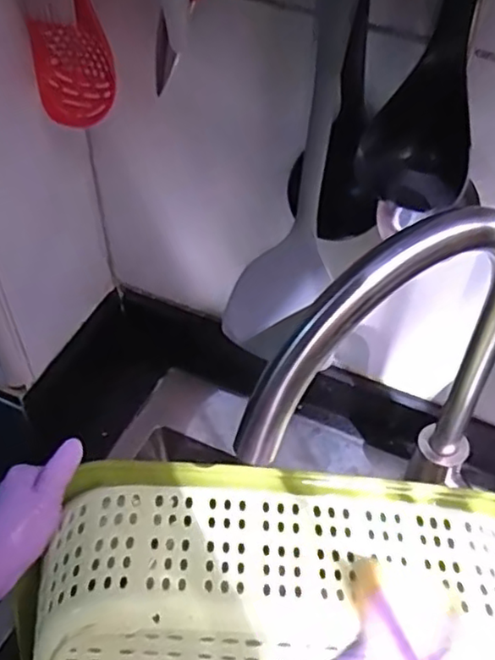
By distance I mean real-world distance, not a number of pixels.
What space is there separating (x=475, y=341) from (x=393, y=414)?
0.228m

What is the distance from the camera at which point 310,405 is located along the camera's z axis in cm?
68.4

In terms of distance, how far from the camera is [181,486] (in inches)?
18.71

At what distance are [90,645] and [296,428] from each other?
1.119 ft

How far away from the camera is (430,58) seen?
0.387 metres

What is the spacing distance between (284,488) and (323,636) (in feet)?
0.376

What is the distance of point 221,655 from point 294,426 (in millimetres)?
314

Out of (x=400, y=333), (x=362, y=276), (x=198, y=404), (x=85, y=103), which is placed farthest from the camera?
(x=198, y=404)

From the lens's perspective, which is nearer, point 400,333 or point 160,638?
point 160,638

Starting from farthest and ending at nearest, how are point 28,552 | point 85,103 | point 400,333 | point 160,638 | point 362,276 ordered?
point 400,333 > point 85,103 > point 28,552 > point 160,638 > point 362,276

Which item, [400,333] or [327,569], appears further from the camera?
[400,333]

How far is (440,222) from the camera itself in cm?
31.8

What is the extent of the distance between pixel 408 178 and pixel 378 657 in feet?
0.990

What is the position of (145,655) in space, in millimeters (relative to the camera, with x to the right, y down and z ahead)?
(-64, 208, 397)

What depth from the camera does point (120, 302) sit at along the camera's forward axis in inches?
28.99

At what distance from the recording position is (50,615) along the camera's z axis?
40.2 centimetres

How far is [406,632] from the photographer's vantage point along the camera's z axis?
37.2 cm

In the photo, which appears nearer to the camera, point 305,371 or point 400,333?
point 305,371

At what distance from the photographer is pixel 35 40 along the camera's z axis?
19.61 inches

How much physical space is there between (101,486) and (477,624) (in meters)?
0.280

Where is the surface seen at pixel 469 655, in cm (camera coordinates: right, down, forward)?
(14.6, 21.5, 40.1)

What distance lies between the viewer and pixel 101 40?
50.1cm

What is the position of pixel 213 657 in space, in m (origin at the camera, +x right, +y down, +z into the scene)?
(-0.021, 0.211, 0.399)
